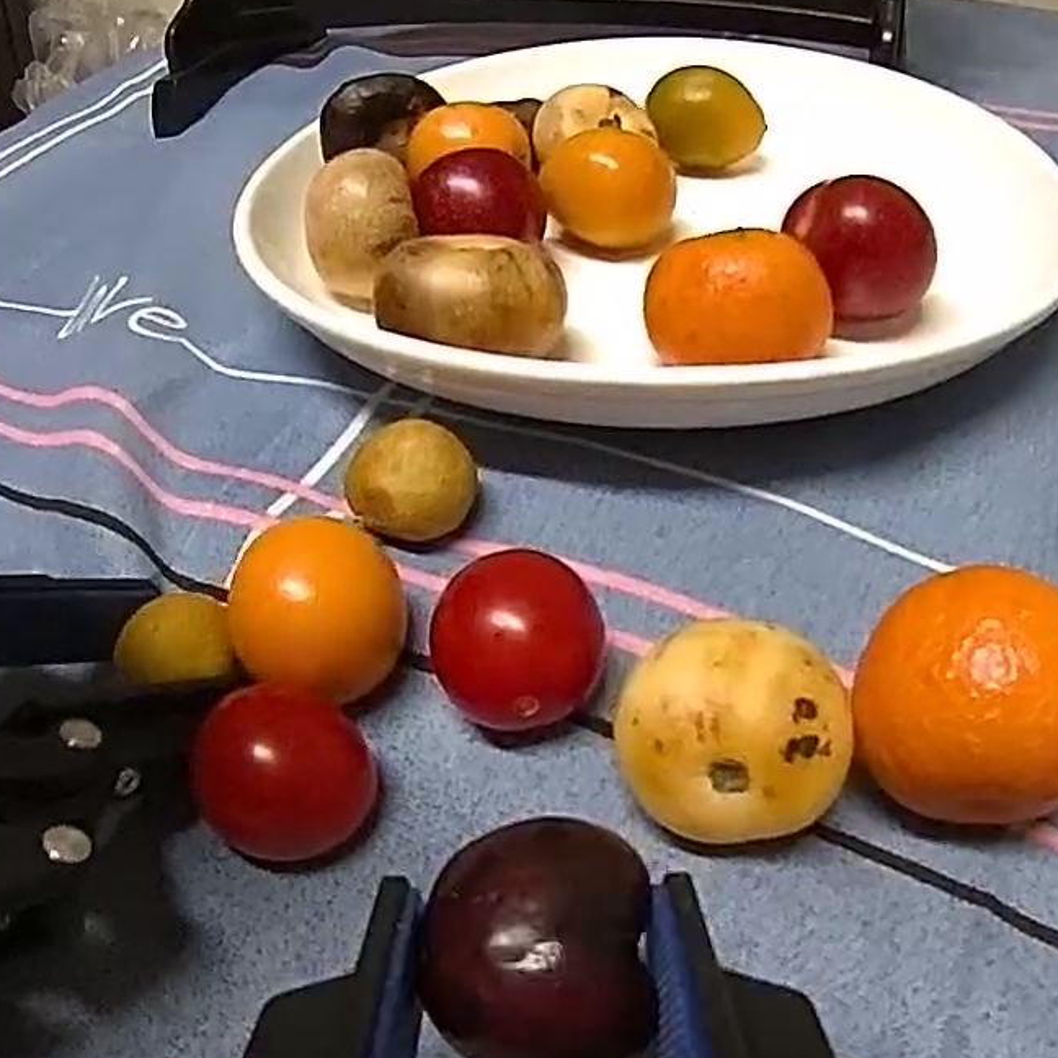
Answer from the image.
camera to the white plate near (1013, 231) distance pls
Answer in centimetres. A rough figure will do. Roughly 26 centimetres.
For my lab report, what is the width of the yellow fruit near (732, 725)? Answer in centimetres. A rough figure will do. Roughly 4 centimetres.
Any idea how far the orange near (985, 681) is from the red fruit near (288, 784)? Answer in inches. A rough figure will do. Roughly 4 inches.
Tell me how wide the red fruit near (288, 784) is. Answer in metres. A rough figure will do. Roughly 0.03 metres.
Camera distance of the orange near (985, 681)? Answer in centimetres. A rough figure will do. Roughly 14 centimetres.
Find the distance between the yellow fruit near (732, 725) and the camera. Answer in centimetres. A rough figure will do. Roughly 15 centimetres.
